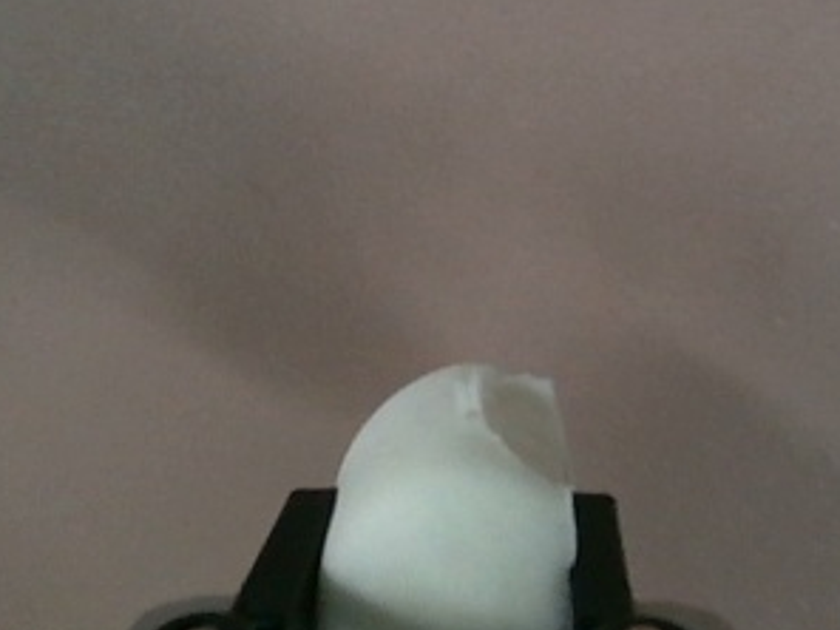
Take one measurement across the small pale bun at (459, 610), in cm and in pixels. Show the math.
Physical size ≈ 3.1 cm
Endpoints: (320, 601), (569, 618)
Size in pixels = √((569 - 320)² + (618 - 601)²) = 250 px
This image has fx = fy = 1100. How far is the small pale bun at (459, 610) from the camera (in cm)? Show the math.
Depth = focal length · physical size / size in pixels = 1100 · 3.1 / 250 = 13.6 cm
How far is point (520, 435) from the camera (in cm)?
14.6
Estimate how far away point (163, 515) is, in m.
0.26
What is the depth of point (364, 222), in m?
0.25
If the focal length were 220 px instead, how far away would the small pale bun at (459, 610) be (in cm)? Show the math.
Depth = focal length · physical size / size in pixels = 220 · 3.1 / 250 = 2.7 cm
